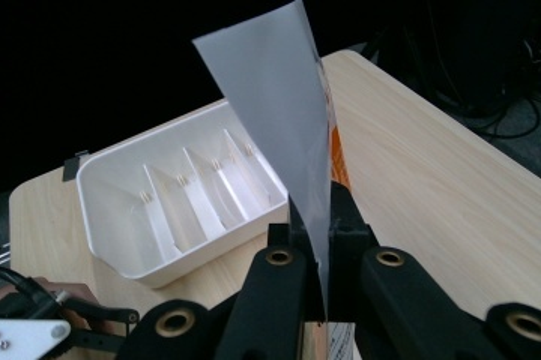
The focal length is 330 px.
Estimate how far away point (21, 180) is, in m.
1.143
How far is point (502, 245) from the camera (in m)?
0.348
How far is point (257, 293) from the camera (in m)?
0.060
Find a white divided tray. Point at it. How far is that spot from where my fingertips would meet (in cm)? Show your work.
Where the fingertips would meet: pixel (307, 198), depth: about 11.2 cm
White divided tray: pixel (184, 191), depth: about 43.0 cm
Forward = object depth - fingertip depth = 43.0 - 11.2 = 31.8 cm
Right of the fingertips: about -13.8 cm
Down from the fingertips: about 0.9 cm
Total distance = sqrt(forward^2 + right^2 + down^2) = sqrt(31.8^2 + (-13.8)^2 + 0.9^2) = 34.7 cm
